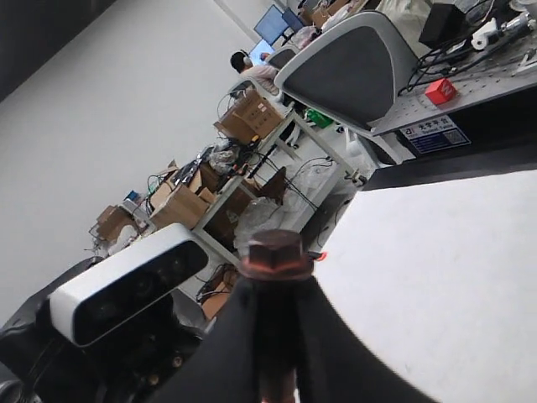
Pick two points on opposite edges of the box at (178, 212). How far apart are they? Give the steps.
True size: about 21.0 cm
Edge pixels: (165, 201), (195, 226)
Apparent size = sqrt((195 - 165)^2 + (226 - 201)^2) = 39 px
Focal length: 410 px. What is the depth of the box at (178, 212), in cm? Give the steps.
Depth = focal length * true size / apparent size = 410 * 21.0 / 39 = 220.8 cm
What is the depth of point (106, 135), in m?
3.884
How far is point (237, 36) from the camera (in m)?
4.446
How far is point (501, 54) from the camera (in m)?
0.650
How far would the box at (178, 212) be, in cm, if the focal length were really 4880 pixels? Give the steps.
Depth = focal length * true size / apparent size = 4880 * 21.0 / 39 = 2627.7 cm
